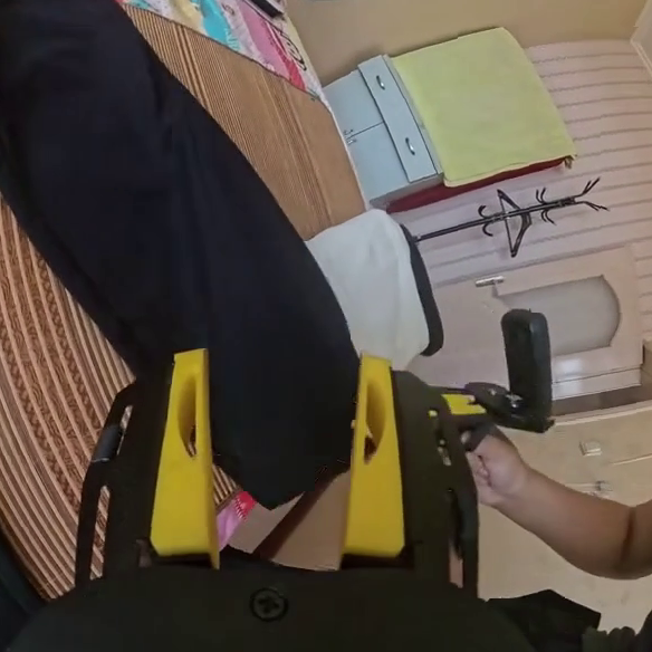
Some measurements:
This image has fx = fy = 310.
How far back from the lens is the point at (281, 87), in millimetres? The point at (281, 87) lies at roughly 712 mm from the camera.
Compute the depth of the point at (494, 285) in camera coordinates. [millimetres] From the lens, the point at (494, 285) is about 2018 mm away.
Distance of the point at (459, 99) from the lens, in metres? The distance between the lens and the point at (459, 99) is 1.569 m.
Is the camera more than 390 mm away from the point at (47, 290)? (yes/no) No
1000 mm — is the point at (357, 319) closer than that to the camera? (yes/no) Yes
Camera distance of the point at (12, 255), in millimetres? The z-distance from the camera to the point at (12, 255) is 201 mm.
